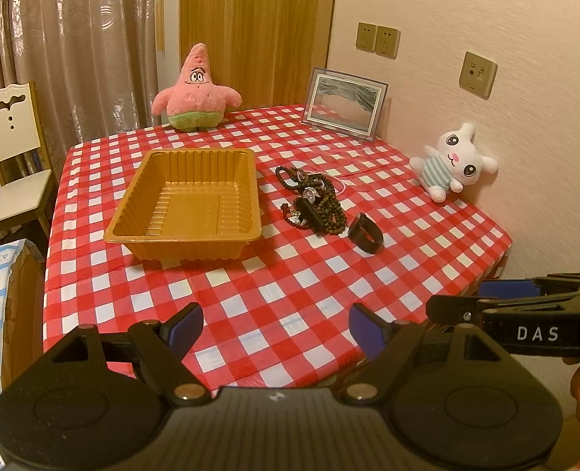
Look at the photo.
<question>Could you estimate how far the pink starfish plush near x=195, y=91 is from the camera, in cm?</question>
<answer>67.6 cm</answer>
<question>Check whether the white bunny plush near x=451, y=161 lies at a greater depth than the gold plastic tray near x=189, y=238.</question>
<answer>yes</answer>
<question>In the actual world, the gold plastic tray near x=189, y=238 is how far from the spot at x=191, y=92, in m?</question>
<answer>0.505 m</answer>
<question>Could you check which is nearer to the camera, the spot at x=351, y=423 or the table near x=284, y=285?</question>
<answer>the spot at x=351, y=423</answer>
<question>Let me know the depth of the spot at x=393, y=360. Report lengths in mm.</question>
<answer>73 mm</answer>
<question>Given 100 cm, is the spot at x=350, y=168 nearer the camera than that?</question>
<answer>yes</answer>
